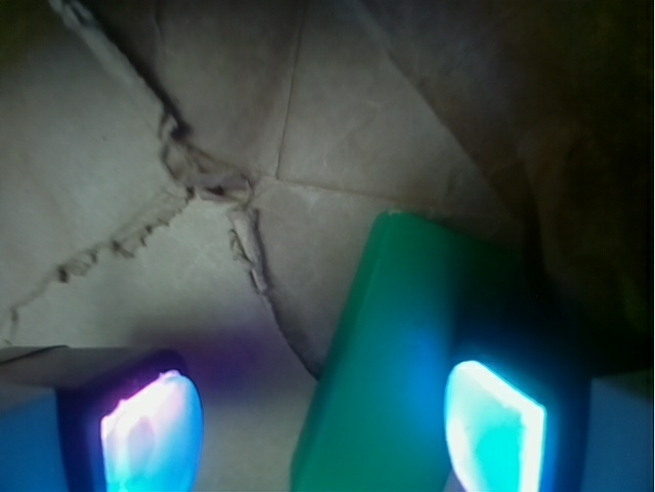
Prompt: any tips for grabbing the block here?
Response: Close the jaws squarely on its long flat sides so it doesn't twist.

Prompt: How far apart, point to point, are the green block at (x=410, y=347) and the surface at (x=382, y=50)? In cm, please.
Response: 7.0 cm

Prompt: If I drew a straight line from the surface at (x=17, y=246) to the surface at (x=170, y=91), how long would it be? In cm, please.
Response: 5.8 cm

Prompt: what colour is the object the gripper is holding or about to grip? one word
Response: Green

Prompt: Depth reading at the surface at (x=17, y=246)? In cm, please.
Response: 8.4 cm

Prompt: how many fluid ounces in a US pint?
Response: 16 US fluid ounces

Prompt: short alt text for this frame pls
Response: Green block by glowing gripper fingers on creased surface

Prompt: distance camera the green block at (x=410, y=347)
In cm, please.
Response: 7.3 cm

